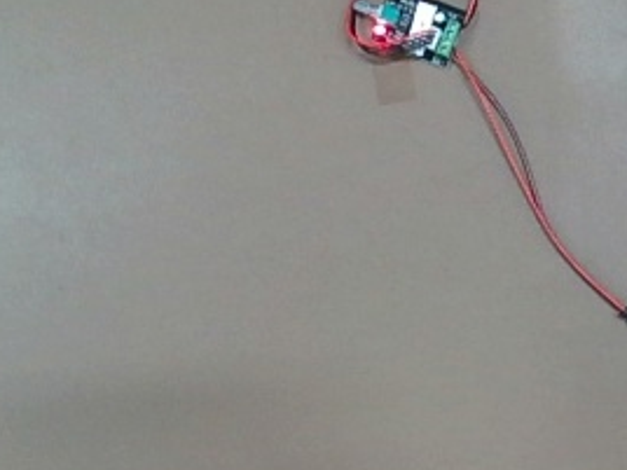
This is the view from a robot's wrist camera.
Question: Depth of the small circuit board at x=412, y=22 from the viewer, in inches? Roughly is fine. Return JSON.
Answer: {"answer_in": 22}

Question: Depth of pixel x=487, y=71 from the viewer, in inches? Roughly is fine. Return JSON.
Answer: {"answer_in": 22}

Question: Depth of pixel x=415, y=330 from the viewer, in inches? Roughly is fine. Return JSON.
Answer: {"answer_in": 22}

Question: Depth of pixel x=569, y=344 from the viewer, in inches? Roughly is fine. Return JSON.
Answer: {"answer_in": 22}

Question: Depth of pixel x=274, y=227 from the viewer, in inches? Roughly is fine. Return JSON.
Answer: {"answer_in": 23}

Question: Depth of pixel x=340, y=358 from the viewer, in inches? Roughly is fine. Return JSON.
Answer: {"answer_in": 23}

